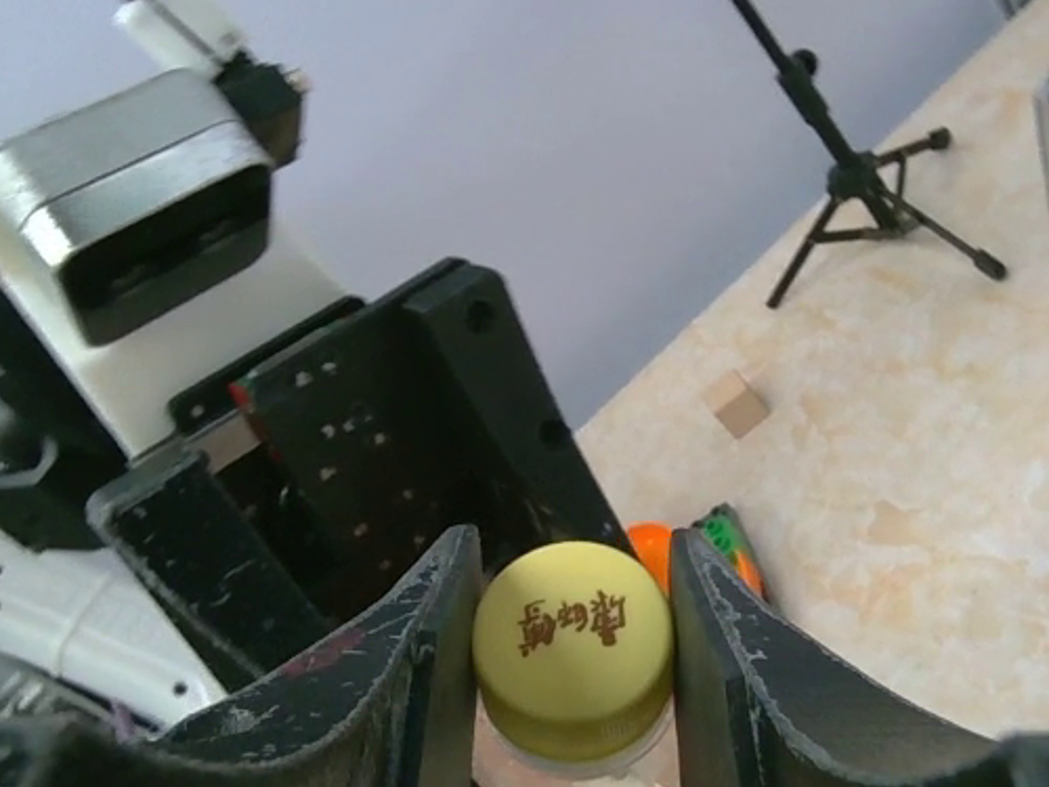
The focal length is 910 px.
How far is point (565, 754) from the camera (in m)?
0.12
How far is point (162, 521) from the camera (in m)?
0.17
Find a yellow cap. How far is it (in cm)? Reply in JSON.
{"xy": [575, 613], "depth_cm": 12.8}
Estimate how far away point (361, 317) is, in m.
0.20
